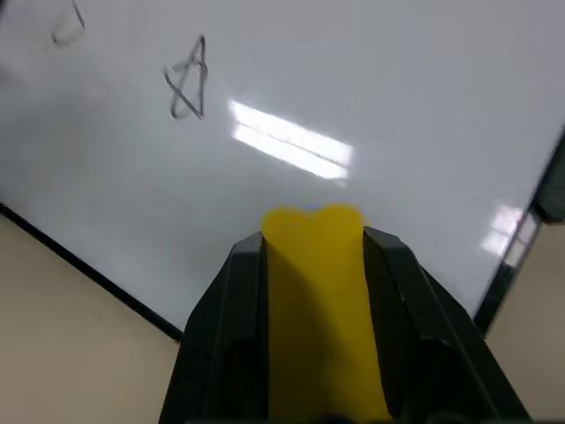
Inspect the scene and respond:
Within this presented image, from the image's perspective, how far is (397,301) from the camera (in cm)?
6.8

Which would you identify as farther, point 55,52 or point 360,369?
point 55,52

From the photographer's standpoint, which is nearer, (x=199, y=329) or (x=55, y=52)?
(x=199, y=329)

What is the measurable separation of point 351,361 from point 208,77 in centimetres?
13.9

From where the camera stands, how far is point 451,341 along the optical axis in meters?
0.061

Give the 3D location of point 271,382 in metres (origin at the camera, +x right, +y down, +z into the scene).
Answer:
(-0.002, 0.041, 0.083)

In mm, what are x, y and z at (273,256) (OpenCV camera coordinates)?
(-1, 12, 94)

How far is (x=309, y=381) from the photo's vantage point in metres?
0.083

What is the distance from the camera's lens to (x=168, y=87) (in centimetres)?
17.1

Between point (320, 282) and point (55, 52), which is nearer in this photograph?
point (320, 282)

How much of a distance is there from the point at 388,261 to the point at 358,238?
20 mm

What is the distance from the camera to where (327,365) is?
84mm

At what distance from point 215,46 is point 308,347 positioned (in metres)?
0.143

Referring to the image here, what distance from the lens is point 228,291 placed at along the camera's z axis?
7.1 cm

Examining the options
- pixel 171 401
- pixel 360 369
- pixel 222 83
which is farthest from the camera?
pixel 222 83

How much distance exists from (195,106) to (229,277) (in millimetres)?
115

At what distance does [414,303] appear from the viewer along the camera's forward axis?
0.066 meters

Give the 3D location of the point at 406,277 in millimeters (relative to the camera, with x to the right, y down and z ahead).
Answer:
(26, 13, 71)

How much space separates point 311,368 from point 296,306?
0.050ft

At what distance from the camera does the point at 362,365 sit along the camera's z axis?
8.3cm

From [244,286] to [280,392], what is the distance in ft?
0.101

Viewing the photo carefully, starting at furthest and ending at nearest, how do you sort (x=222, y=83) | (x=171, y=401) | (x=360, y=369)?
(x=222, y=83) > (x=360, y=369) > (x=171, y=401)

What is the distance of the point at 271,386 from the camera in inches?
3.25
